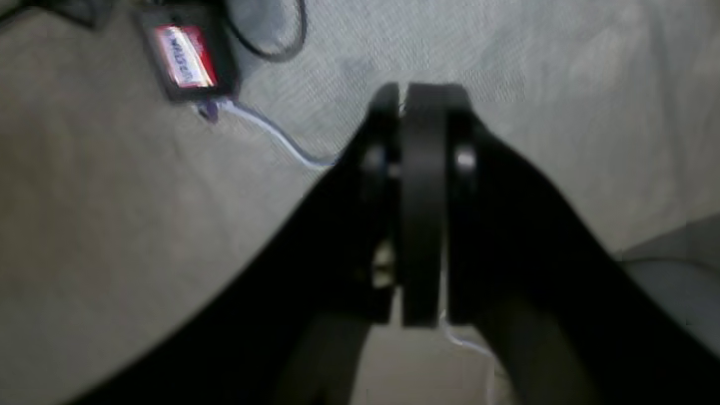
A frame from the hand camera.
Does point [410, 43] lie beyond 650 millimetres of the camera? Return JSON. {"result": false}
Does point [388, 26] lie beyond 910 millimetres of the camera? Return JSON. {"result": false}
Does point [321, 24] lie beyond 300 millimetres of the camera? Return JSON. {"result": true}
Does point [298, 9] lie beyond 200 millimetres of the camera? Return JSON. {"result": true}
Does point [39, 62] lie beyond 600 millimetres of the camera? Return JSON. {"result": false}
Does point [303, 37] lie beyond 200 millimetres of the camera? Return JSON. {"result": true}
